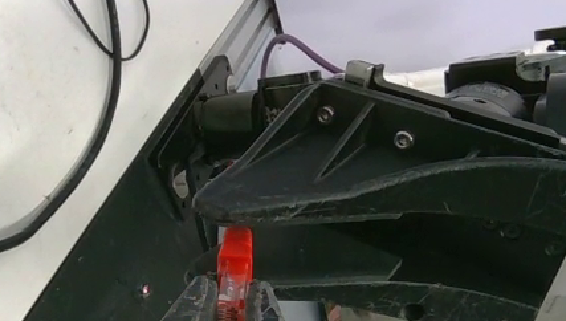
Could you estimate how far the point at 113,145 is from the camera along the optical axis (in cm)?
41.7

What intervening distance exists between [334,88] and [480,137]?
5.1 centimetres

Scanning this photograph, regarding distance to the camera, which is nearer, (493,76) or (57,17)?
(493,76)

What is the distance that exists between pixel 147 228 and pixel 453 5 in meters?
0.50

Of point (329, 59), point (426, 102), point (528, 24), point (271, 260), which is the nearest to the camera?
point (271, 260)

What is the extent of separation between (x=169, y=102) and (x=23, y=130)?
0.18 metres

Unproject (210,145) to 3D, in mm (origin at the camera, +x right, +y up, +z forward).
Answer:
(-68, 13, 534)

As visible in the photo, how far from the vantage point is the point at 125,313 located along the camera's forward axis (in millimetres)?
404

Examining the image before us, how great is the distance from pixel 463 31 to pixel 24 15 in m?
0.57

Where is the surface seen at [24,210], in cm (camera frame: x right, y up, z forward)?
(-15.1, -2.9, 32.5)

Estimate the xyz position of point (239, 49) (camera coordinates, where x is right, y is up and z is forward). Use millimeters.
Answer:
(-51, 125, 673)

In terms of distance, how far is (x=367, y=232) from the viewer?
20.5 cm

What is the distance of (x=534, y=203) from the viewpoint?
184 millimetres

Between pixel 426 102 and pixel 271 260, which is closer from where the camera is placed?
pixel 271 260

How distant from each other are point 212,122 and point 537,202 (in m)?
0.38

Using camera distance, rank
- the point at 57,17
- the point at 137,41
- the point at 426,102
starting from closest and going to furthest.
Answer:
the point at 426,102 → the point at 57,17 → the point at 137,41

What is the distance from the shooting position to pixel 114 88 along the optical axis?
1.371ft

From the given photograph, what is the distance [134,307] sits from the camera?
0.42 m

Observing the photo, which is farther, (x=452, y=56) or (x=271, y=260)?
(x=452, y=56)

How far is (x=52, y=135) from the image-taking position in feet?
1.17

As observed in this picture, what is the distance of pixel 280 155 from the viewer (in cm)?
19.0

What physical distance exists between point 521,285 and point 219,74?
0.44m

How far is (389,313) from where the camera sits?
0.20 m
